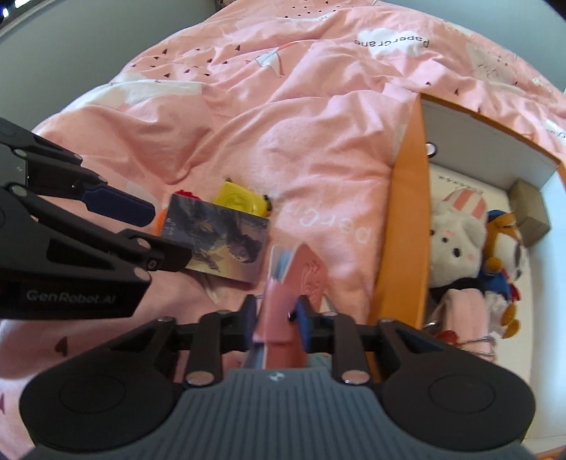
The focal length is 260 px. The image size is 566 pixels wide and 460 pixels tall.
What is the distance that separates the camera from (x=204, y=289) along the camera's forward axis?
0.222 m

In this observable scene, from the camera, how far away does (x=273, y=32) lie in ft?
1.458

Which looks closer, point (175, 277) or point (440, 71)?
point (175, 277)

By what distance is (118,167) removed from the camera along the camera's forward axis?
0.231m

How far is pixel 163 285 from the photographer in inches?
7.36

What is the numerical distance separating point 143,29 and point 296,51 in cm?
130.3

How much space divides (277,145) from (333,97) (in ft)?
0.425

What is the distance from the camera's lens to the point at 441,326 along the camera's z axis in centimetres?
14.0

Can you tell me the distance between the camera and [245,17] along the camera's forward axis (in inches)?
21.78

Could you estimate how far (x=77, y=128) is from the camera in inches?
8.15

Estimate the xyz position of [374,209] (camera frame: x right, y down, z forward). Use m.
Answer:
(0.097, -0.029, 0.256)

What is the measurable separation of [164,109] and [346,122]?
21.3cm

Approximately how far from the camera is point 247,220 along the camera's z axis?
0.217 meters

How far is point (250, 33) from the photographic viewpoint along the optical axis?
457mm

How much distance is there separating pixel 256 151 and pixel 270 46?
330mm

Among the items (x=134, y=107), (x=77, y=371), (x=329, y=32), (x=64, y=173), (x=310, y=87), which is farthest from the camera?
(x=329, y=32)

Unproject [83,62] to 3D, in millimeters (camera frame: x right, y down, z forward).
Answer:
(-954, -861, 812)

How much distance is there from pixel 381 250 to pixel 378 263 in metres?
0.016

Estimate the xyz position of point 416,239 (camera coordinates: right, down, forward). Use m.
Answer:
(0.080, 0.000, 0.139)

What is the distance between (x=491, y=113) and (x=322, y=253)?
1.443 feet

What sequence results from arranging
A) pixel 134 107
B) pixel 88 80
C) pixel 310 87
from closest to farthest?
1. pixel 134 107
2. pixel 310 87
3. pixel 88 80

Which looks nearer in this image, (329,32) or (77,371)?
(77,371)

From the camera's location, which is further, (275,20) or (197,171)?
(275,20)
